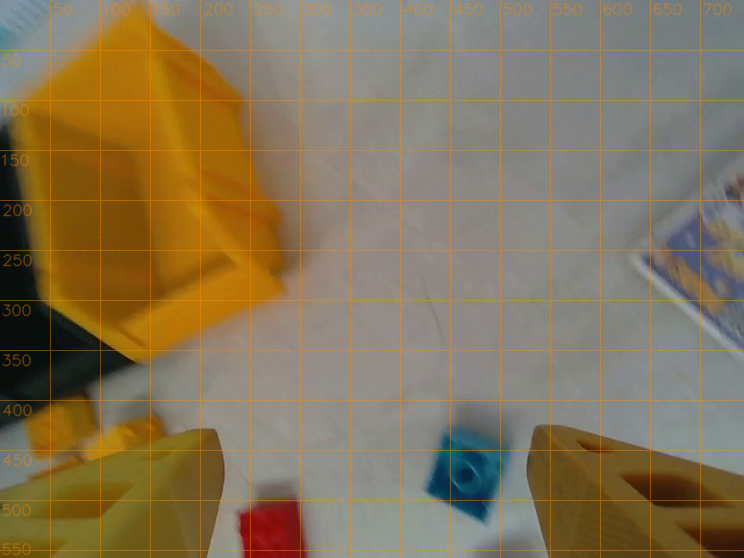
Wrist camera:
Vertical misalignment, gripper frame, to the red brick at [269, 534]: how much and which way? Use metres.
0.168 meters down
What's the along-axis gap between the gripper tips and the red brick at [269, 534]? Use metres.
0.098 meters
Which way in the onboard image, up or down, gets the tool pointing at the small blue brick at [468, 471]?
down
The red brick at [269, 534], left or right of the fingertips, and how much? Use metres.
0.056 meters left
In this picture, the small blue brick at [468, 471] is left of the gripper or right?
right
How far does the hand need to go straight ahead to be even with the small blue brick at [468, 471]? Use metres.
0.085 meters
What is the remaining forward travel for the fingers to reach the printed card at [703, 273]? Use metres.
0.100 meters
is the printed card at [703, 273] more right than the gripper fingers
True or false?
true
